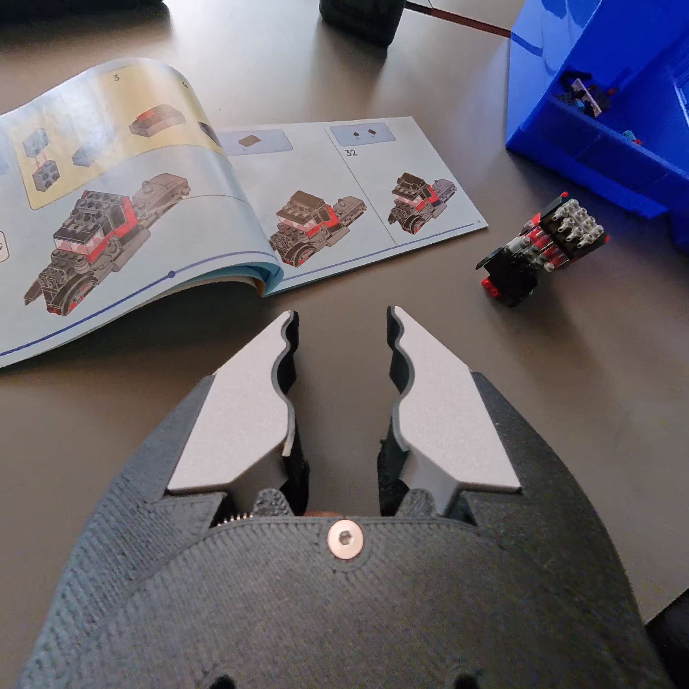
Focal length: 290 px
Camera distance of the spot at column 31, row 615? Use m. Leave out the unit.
0.099
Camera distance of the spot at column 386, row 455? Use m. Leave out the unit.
0.152
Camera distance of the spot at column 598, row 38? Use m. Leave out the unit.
0.381
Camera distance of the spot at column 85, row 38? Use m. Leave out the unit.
0.189
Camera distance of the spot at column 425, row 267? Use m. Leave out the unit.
0.206
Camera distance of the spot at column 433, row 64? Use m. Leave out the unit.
0.307
